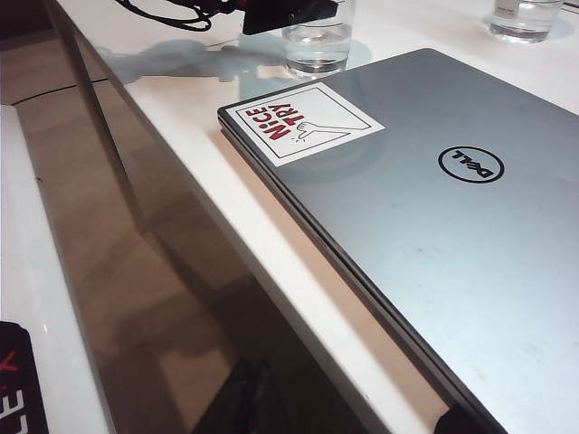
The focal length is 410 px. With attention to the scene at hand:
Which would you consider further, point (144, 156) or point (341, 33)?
point (144, 156)

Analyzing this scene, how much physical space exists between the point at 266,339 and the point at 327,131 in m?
0.819

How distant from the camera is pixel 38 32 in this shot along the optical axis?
263.0 cm

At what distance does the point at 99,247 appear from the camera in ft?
4.160

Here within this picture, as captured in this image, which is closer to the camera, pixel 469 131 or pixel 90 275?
pixel 469 131

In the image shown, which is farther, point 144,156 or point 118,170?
point 144,156

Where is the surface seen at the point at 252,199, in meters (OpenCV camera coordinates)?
(-0.028, -0.011, 0.276)

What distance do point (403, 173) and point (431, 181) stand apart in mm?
18

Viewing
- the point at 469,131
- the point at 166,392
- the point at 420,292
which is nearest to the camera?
the point at 420,292

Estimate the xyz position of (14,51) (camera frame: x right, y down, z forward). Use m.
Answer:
(-1.665, -0.978, 2.436)

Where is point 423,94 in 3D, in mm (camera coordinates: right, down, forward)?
(105, -99, 336)

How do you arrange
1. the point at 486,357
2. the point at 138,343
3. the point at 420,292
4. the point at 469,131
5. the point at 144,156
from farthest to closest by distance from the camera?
the point at 144,156 → the point at 138,343 → the point at 469,131 → the point at 420,292 → the point at 486,357

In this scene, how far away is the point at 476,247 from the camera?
8.44 inches

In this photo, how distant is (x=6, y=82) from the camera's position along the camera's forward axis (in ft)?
7.032

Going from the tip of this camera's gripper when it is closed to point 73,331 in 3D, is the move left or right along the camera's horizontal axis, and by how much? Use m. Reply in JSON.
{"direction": "left", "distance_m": 0.101}

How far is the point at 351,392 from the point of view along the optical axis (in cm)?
18.8

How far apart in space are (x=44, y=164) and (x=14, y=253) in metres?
1.584

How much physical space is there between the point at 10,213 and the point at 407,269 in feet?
0.820

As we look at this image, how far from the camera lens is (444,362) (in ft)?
0.559

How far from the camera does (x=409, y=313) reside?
0.187 metres

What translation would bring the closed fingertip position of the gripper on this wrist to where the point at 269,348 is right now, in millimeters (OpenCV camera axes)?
(-54, 288, 913)

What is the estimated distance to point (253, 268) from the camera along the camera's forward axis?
24.5cm

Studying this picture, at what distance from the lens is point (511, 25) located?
462 millimetres

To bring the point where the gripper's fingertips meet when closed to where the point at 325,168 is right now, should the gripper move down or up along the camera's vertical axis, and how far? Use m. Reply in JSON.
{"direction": "up", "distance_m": 0.068}

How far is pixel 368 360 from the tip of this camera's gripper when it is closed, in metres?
0.111

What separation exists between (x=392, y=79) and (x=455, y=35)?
7.28 inches

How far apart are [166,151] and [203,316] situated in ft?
2.686
